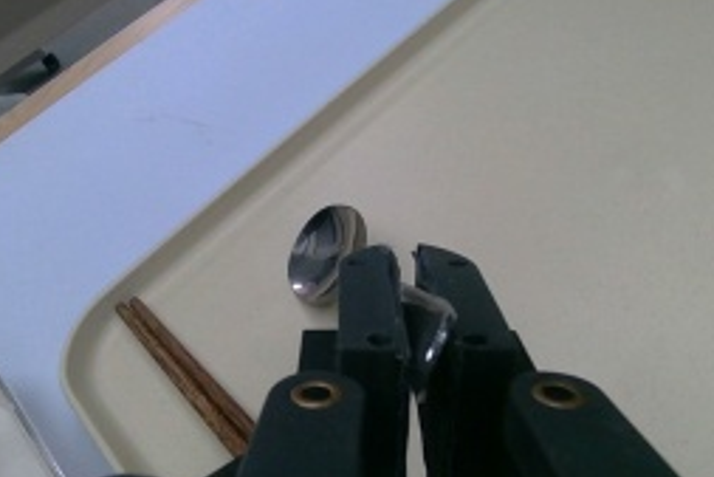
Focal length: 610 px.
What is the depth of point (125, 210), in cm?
29.8
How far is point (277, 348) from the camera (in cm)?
21.2
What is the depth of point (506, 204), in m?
0.22
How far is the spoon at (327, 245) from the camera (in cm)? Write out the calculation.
True size ≈ 3.7 cm
Edges: (299, 295), (350, 207)
Size in pixels = √((350 - 299)² + (295 - 207)²) = 102 px
Depth = focal length × true size / size in pixels = 610 × 3.7 / 102 = 22.1 cm
